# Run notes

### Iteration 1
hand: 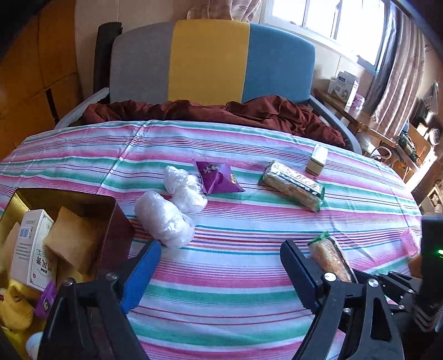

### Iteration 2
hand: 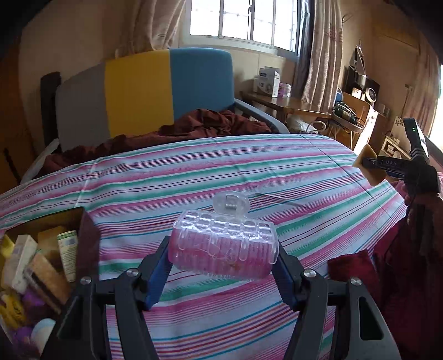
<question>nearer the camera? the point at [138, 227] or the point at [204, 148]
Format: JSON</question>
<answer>{"value": "point at [138, 227]"}</answer>
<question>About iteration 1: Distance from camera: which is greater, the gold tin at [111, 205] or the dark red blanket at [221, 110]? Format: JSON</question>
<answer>{"value": "dark red blanket"}</answer>
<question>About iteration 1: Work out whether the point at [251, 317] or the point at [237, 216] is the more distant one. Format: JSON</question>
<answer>{"value": "point at [237, 216]"}</answer>
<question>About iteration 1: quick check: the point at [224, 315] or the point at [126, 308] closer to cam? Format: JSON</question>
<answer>{"value": "point at [126, 308]"}</answer>
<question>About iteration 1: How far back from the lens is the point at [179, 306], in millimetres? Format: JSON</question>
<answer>{"value_mm": 134}</answer>
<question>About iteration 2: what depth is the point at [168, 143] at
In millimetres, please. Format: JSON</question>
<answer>{"value_mm": 460}</answer>
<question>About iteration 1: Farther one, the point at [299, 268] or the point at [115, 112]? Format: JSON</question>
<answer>{"value": "point at [115, 112]"}</answer>
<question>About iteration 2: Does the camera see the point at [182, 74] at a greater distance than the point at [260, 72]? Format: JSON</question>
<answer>{"value": false}</answer>
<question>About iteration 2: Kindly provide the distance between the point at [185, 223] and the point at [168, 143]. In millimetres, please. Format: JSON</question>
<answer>{"value_mm": 414}</answer>
